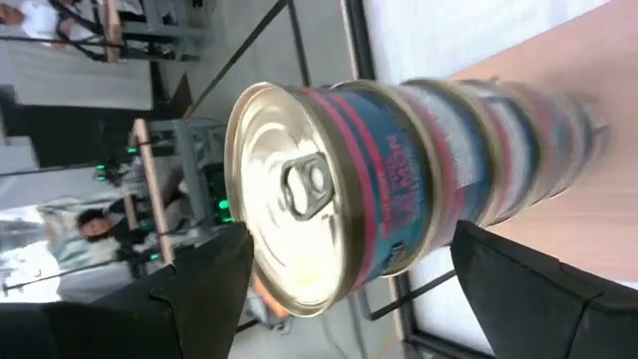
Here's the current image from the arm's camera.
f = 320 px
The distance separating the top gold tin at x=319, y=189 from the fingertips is 0.9 in.
